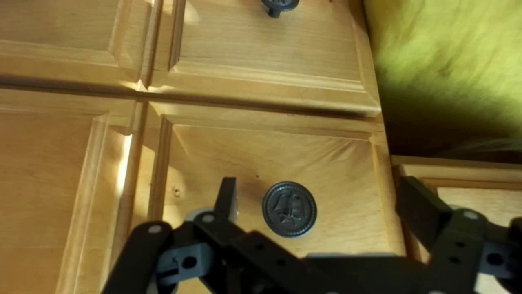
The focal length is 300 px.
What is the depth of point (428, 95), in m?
0.299
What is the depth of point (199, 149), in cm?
18.7
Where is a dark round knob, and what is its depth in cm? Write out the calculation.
Location: (289, 209)
Endpoints: (289, 181), (289, 237)
Span in the image = 237 - 181 = 56 px
Actual span ≈ 3.1 cm
Distance = focal length * actual span / span in the image = 300 * 3.1 / 56 = 16.6 cm
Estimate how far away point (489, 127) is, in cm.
31.5
